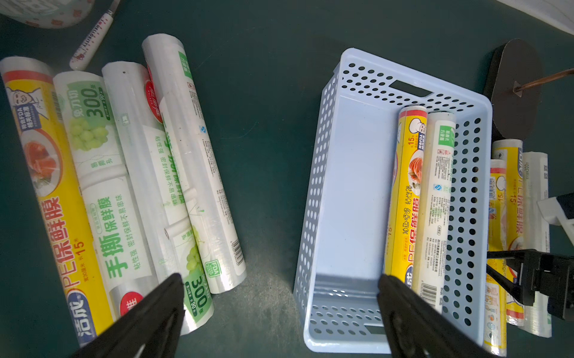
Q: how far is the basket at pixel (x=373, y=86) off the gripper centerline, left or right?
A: right: 134 mm
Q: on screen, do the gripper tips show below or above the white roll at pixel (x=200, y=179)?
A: below
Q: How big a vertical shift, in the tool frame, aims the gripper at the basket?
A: up: 64 mm
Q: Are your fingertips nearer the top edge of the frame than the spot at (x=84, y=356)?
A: yes
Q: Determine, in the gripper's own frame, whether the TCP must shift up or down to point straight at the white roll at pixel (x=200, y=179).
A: down
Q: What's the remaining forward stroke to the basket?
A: 264 mm
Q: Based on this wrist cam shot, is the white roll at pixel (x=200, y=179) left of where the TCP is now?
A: yes
